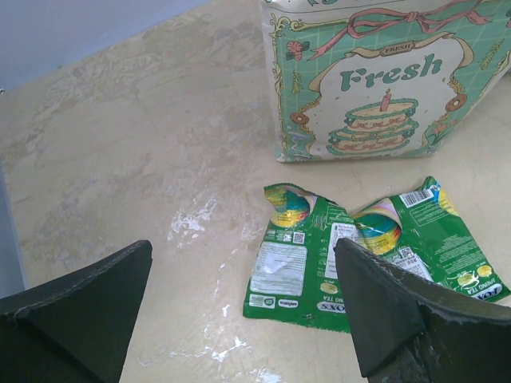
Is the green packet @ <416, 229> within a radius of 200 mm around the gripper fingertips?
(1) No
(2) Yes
1
